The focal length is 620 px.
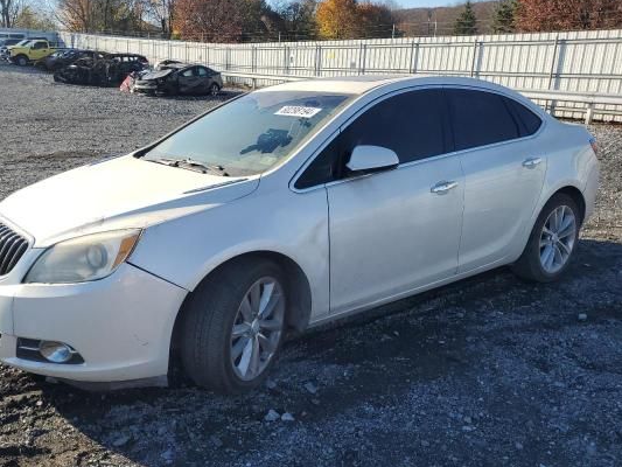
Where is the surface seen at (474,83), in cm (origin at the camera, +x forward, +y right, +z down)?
(484, 126, -116)

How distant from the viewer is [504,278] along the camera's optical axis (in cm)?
544

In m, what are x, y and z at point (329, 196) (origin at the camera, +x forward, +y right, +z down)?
(3.61, 0.11, -0.21)

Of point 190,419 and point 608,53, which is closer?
point 190,419

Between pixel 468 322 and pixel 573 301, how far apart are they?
1.07m

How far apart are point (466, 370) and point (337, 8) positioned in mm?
66469

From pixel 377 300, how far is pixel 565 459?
4.77 feet

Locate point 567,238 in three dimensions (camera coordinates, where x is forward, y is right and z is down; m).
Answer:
(5.42, 2.22, 0.05)

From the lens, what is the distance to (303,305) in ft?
11.8

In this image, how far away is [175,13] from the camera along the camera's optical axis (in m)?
71.2

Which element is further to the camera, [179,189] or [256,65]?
[256,65]

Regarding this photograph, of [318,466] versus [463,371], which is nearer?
[318,466]

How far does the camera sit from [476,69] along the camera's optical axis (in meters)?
21.9

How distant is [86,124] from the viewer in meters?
16.3

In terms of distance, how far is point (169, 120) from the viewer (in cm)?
1814

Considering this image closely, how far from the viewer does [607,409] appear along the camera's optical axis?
3.42m

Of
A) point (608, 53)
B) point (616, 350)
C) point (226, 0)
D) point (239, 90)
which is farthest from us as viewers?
point (226, 0)

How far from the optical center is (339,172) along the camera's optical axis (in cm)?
372

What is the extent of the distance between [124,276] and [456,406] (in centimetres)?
190

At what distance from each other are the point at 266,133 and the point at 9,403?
7.11ft

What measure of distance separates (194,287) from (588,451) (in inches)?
82.3

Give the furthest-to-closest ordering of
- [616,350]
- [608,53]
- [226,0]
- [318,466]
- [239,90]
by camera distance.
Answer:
[226,0]
[239,90]
[608,53]
[616,350]
[318,466]

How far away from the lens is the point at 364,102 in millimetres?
4009
